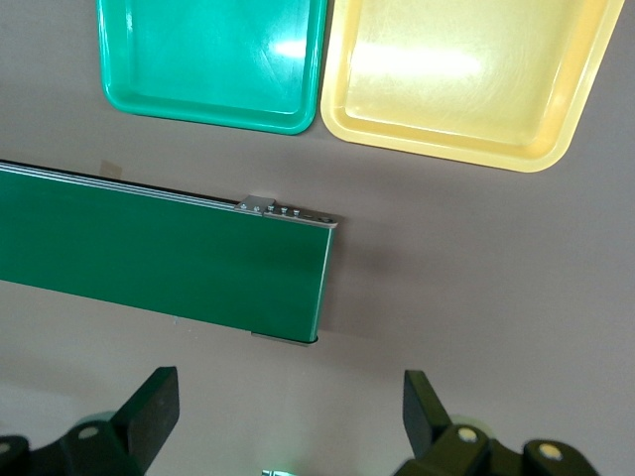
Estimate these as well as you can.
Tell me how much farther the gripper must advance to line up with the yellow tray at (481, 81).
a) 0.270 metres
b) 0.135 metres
a
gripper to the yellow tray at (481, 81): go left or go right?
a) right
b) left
a
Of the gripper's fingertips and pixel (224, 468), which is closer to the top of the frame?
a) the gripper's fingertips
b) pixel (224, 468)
a
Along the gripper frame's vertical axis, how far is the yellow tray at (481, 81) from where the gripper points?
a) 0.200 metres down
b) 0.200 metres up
b
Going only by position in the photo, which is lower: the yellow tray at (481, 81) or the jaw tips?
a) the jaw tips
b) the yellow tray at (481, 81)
a
